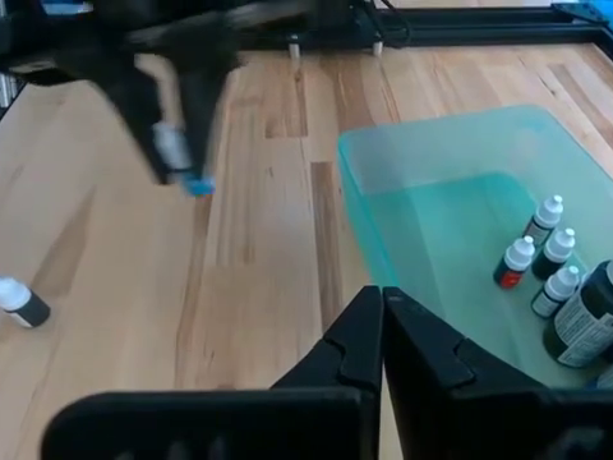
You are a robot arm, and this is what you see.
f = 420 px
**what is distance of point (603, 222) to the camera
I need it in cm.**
About 28.6cm

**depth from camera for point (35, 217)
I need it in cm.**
About 36.4cm

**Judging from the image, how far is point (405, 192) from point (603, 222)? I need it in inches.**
About 6.1in

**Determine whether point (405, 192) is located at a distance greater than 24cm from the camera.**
Yes

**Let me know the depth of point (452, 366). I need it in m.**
About 0.063m

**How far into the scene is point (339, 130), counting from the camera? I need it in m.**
About 0.428m

